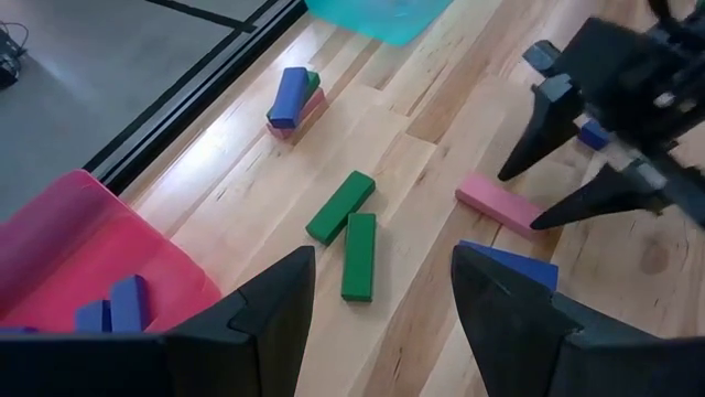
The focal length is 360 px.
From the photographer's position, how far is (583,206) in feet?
0.809

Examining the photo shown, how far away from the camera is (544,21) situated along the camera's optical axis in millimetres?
431

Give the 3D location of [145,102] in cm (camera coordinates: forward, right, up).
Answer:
(180.1, -106.3, 50.6)

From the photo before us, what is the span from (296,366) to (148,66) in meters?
2.321

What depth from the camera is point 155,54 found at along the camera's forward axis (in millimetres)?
2003

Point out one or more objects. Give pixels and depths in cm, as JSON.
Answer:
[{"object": "pink block", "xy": [498, 206], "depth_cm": 30.3}]

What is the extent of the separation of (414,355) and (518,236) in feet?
0.428

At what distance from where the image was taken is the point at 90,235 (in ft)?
1.174

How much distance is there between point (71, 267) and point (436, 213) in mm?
355

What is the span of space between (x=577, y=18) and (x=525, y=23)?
0.196 ft

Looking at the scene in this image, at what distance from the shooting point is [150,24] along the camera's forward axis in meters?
2.180

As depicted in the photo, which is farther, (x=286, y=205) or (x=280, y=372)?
(x=286, y=205)

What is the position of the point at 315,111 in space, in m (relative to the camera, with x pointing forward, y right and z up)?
(0.406, -0.045, 0.102)

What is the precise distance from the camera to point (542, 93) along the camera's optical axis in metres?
0.270

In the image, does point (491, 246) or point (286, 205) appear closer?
point (491, 246)

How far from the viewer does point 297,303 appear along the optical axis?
0.083 m

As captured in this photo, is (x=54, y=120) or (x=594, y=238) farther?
(x=54, y=120)

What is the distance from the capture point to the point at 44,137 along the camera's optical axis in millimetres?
1766
